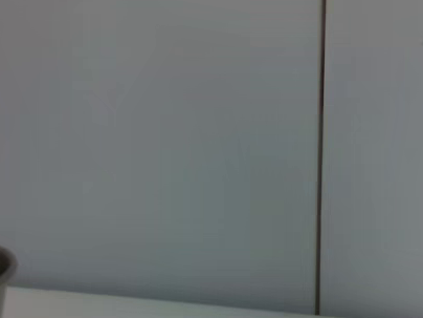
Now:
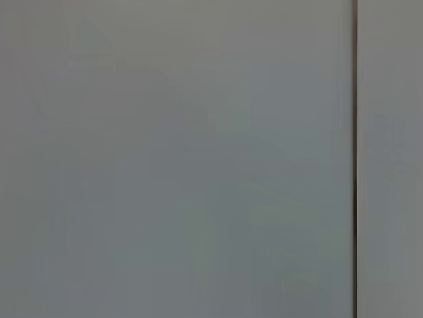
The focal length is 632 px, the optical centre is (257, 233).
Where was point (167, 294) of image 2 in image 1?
[135, 161]
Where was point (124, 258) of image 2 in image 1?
[91, 125]
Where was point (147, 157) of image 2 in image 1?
[111, 18]
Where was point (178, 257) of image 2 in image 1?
[146, 124]
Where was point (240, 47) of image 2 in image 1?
out of view
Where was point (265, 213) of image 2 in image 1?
[233, 78]
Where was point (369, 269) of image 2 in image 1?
[335, 136]
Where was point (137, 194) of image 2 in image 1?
[102, 57]
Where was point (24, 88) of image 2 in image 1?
out of view
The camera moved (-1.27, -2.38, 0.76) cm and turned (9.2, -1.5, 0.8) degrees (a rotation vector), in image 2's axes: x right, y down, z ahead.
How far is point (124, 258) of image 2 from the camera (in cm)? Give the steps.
Match in image 1: (91, 125)
Lens distortion: small
With the camera's turn undone = (91, 125) rotated by (-9.2, 1.5, -0.8) degrees = (110, 230)
Parallax in y = 230 - 258 = -28 px
Pixels from centre = 230 - 233 = -3 px
Depth = (focal length * move down - pixels from centre * move ahead) / parallax = (632 * (-2.38) - (-3) * 0.76) / (-28) = (-1504.16 - (-2.28)) / (-28) = -1501.88 / (-28) = 53.6 cm
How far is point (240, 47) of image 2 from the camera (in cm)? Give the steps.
Match in image 1: out of view, so can't triangulate
Depth: about 50.8 cm
